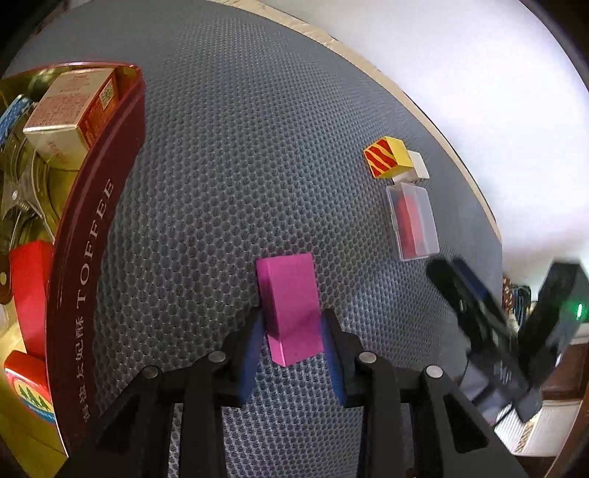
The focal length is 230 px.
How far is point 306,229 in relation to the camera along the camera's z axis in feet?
0.526

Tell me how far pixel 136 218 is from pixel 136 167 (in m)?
0.034

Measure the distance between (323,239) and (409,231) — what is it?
0.091 meters

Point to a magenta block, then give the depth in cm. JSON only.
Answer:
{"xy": [291, 307], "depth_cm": 12.7}

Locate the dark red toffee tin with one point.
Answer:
(88, 265)

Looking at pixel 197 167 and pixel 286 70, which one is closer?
pixel 197 167

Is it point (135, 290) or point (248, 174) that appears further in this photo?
point (248, 174)

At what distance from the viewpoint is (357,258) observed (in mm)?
182

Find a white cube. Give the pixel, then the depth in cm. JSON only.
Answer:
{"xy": [418, 167], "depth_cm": 19.6}

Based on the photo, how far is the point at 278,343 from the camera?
0.121 meters

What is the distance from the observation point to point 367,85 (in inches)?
9.57

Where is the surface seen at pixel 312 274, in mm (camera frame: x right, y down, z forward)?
(13, 14, 138)

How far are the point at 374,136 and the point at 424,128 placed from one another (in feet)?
0.626

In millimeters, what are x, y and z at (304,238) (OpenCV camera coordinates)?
(9, -8, 158)

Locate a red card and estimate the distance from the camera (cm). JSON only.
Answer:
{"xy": [412, 221], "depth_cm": 19.0}

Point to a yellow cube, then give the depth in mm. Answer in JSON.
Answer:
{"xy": [387, 157], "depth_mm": 186}

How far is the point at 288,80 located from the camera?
0.578 ft

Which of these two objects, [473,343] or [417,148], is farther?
[417,148]

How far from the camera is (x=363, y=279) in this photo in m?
0.181

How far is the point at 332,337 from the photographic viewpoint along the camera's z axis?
9.1 cm

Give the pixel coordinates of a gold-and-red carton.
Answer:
(70, 114)

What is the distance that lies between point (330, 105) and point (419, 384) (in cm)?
23.9

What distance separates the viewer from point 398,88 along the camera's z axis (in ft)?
0.987
